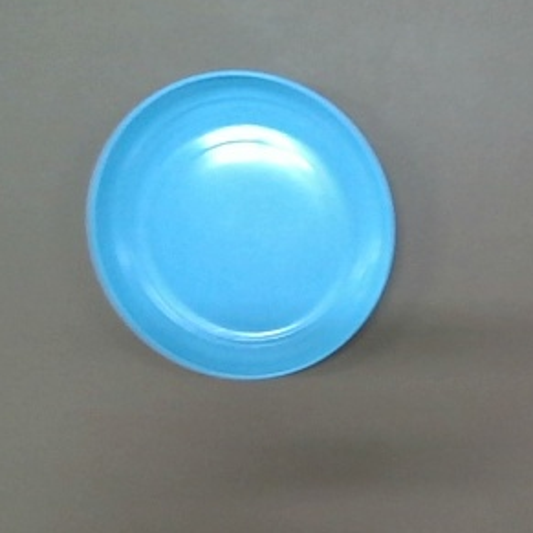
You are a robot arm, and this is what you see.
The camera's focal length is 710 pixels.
Find the depth of the blue plate. A rough figure will do.

Around 48 centimetres.

how wide the blue plate is? A rough figure will do.

I'd estimate 20 centimetres.

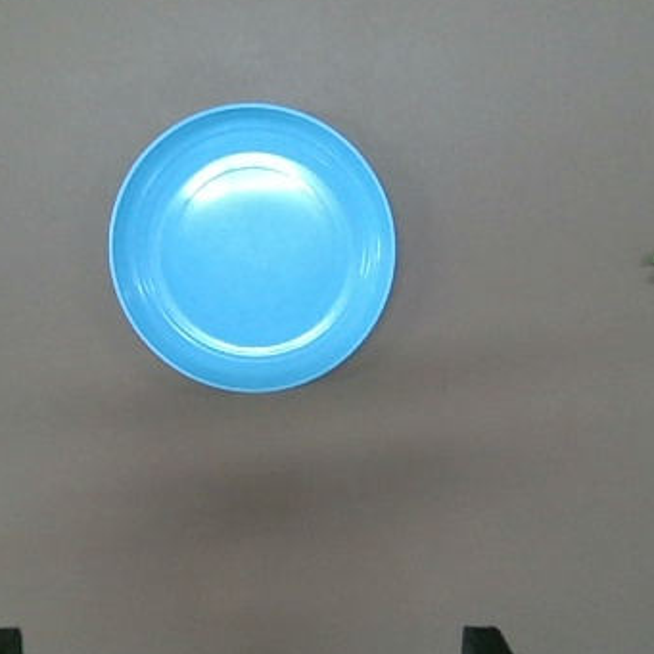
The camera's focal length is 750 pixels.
Find the depth of the blue plate. A rough figure will do.

Around 53 centimetres.

